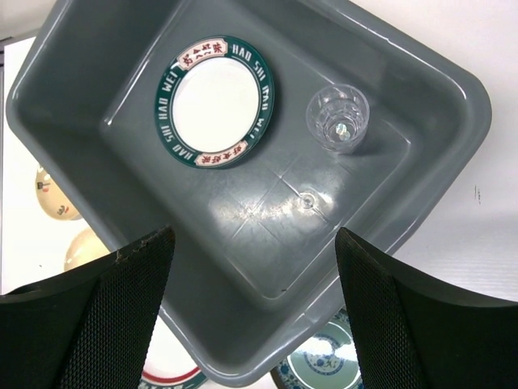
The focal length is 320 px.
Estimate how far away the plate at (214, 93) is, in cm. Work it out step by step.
Real size ≈ 19.5 cm
Edges: (214, 36), (214, 167)
Apparent size = 167 - 36 = 131 px
Distance = focal length * real size / apparent size = 320 * 19.5 / 131 = 47.6 cm
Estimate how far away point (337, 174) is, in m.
0.427
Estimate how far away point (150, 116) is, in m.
0.537
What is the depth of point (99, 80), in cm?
51.8
